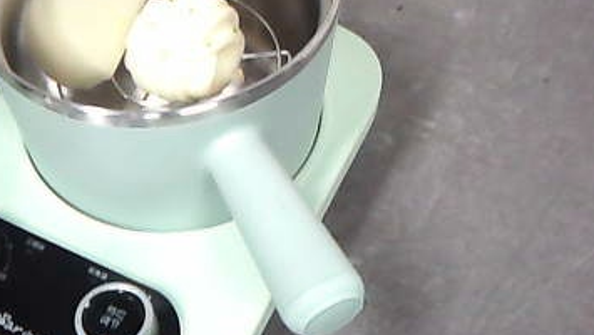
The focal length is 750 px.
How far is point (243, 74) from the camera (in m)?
0.36
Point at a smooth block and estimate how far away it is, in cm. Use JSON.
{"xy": [82, 17], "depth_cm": 33.6}
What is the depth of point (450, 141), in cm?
44.1
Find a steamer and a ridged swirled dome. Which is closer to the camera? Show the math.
Steamer: at (159, 148), depth ≈ 29.5 cm
Ridged swirled dome: at (186, 44), depth ≈ 33.2 cm
Depths: 29.5 < 33.2
Answer: steamer
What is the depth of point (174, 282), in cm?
33.6
